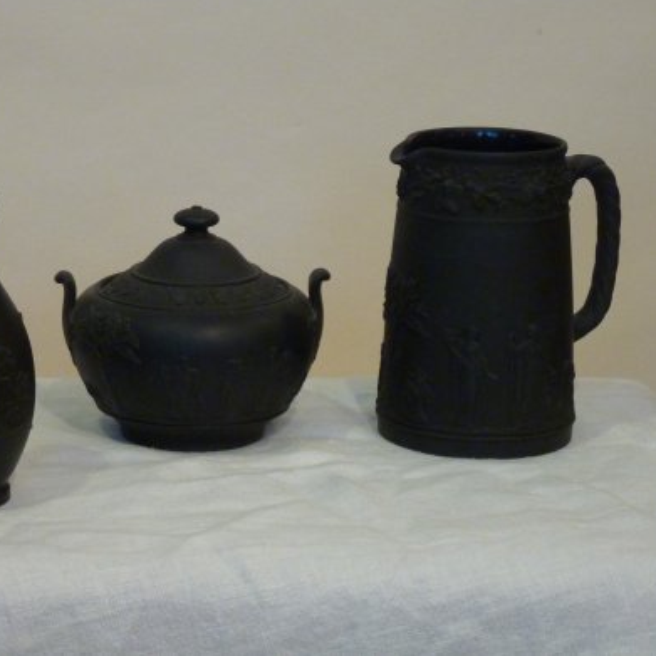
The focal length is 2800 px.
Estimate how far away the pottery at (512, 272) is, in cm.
140.8
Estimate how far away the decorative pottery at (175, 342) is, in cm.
141.2
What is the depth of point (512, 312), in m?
1.357
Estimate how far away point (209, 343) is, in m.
1.353
